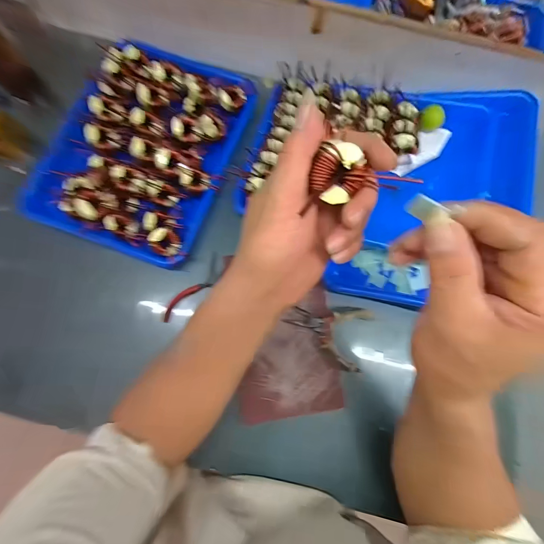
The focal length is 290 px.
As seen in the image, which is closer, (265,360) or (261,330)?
(261,330)

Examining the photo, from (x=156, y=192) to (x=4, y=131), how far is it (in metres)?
0.240

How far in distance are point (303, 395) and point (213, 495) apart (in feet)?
0.494

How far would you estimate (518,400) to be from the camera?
389 mm

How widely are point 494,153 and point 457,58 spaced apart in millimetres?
146

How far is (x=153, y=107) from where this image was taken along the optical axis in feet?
1.435

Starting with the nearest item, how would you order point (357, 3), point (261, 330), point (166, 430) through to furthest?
1. point (261, 330)
2. point (166, 430)
3. point (357, 3)

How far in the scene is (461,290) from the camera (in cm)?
15.7

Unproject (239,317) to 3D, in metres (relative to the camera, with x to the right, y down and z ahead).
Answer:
(-0.024, 0.034, 0.218)

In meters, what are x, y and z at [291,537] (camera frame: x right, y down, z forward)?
(0.019, 0.269, 0.291)

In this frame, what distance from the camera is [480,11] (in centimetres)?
49.2

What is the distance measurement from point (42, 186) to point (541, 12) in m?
0.894

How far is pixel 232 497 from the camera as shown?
320 mm

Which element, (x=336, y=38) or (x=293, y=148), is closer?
(x=293, y=148)

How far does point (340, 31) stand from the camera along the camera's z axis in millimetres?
402

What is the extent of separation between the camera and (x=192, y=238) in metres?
0.411

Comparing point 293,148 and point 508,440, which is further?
point 508,440

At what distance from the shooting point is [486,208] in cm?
15.1

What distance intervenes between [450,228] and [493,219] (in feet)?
0.065

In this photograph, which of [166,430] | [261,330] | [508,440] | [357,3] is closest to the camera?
[261,330]

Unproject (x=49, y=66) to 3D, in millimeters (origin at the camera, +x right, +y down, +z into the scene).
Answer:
(-379, -350, 492)

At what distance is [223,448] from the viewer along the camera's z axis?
392 mm

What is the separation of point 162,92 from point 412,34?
1.207ft
